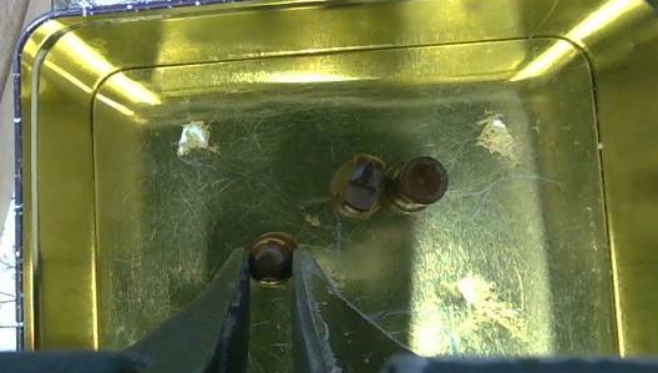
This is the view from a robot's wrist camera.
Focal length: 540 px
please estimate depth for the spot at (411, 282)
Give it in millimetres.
180
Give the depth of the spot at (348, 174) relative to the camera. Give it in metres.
0.148
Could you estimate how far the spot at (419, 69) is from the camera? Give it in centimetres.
18.3
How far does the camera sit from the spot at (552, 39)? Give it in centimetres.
18.0
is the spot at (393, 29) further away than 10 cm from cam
yes
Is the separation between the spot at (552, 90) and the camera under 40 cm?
yes
